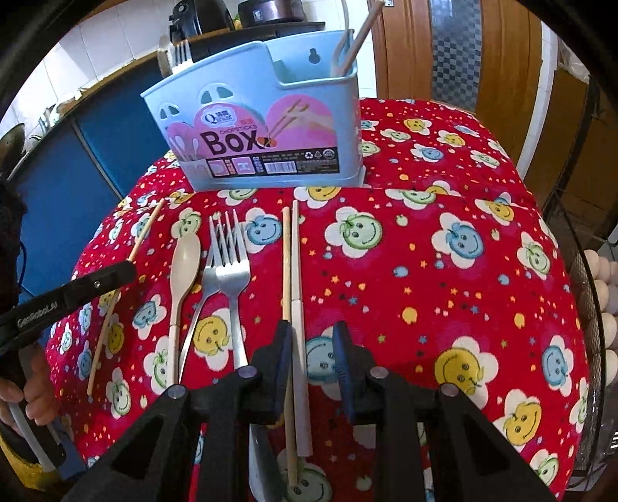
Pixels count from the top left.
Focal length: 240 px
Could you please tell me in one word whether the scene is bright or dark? Bright
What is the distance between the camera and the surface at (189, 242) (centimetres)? 17.6
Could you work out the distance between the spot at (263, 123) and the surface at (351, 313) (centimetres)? 14.4
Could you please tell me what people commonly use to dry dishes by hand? A tea towel
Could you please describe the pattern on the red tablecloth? It is covered with smiling flowers, along with small dots and stars.
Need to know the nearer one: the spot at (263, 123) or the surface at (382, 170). spot at (263, 123)
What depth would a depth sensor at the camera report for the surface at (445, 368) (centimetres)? 10.1
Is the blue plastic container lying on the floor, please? No, it is standing on the table.
